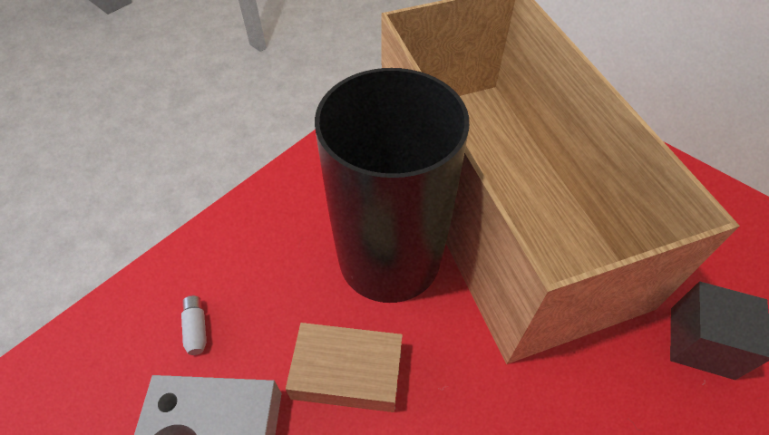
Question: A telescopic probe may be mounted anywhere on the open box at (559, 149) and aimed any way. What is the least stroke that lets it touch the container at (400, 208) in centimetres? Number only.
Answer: 0.5

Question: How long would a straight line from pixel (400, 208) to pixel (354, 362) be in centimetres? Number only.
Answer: 13.1

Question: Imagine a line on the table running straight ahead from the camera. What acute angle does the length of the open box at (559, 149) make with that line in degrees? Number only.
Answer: 20

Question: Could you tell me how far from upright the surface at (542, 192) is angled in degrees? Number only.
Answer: 90

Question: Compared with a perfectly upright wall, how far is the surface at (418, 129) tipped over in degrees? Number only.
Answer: 0

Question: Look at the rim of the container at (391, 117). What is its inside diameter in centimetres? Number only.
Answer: 9.1

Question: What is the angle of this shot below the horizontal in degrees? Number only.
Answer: 55

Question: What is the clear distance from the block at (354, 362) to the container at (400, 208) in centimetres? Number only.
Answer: 3.6

